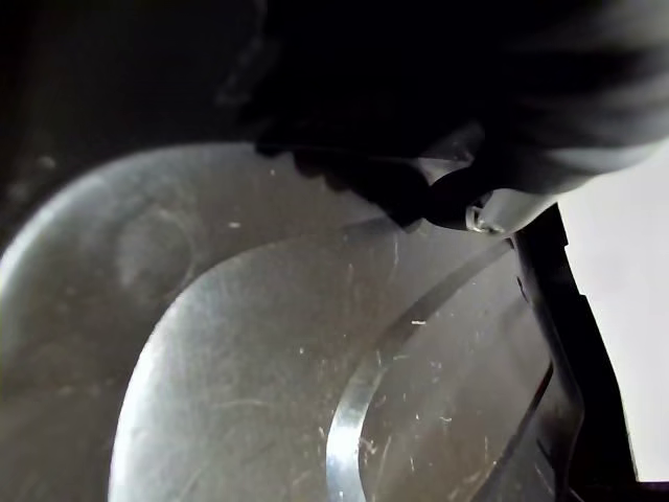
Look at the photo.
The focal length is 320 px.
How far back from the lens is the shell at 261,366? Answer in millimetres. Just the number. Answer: 81
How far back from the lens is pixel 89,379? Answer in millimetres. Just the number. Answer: 63
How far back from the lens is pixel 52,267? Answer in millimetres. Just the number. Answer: 65
